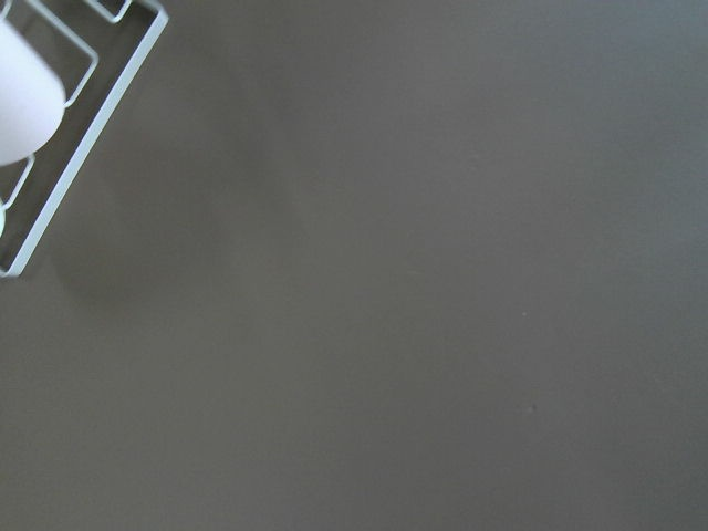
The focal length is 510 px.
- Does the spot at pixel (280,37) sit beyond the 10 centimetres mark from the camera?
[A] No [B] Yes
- B
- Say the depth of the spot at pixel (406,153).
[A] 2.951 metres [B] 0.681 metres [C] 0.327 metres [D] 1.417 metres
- C
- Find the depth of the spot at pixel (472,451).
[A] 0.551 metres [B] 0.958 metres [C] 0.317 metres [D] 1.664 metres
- C
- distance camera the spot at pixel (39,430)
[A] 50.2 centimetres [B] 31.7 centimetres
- B
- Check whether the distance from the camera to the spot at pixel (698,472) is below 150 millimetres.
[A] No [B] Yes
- A
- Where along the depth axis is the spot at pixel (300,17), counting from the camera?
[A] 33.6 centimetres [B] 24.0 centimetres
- A
